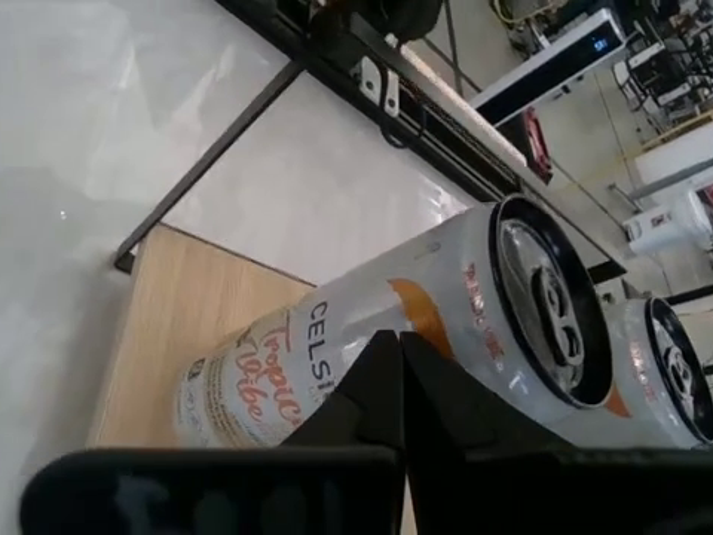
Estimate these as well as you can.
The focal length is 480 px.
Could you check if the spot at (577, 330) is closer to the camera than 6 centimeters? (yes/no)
no

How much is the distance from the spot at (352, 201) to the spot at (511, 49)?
approximately 413.9 centimeters

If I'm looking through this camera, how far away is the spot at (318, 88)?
approximately 44.3 centimeters

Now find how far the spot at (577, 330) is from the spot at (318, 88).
approximately 36.8 centimeters

